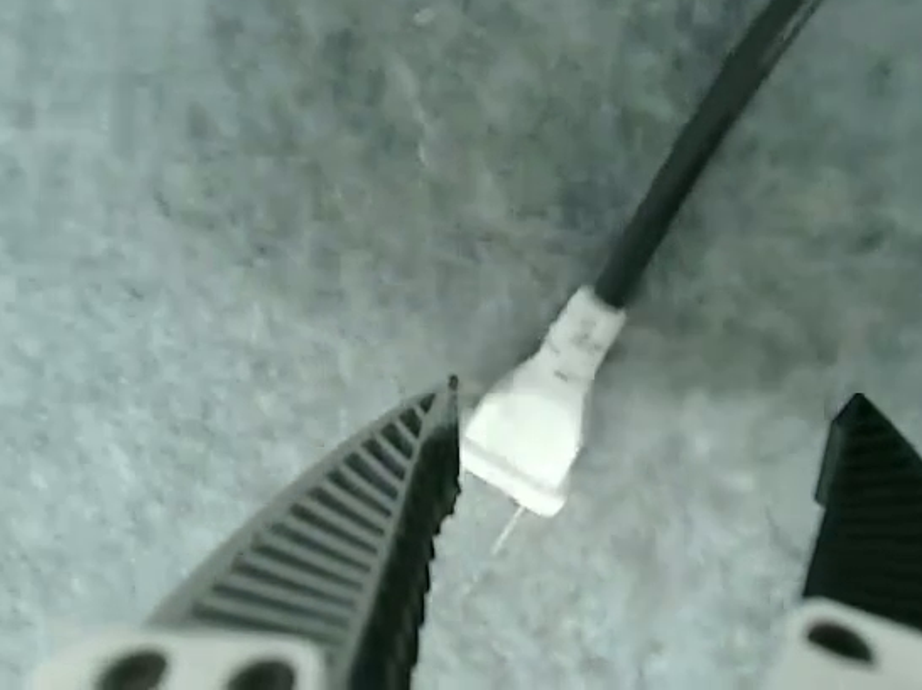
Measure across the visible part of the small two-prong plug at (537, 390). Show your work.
Actual size ≈ 3.5 cm
Edge pixels: (503, 492), (565, 308)
Size in pixels = √((565 - 503)² + (492 - 308)²) = 194 px
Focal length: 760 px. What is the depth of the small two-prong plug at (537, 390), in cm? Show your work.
Distance = focal length · actual size / size in pixels = 760 · 3.5 / 194 = 13.7 cm
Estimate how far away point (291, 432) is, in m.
0.17
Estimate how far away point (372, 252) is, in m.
0.15
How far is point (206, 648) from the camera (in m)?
0.07
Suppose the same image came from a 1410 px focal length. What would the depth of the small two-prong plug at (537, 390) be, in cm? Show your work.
Distance = focal length · actual size / size in pixels = 1410 · 3.5 / 194 = 25.4 cm
